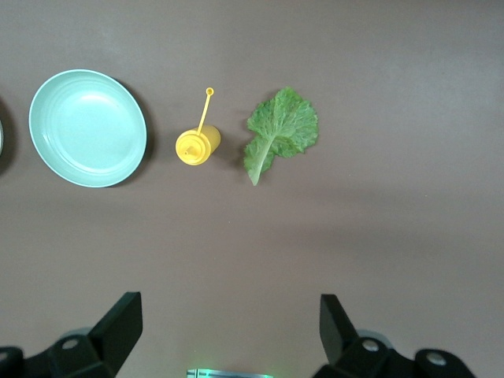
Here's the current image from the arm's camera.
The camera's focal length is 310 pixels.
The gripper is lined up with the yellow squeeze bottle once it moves 6.1 centimetres left and 9.3 centimetres up.
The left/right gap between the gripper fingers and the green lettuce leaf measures 6.7 centimetres right.
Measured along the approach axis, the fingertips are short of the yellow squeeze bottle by 24.8 centimetres.
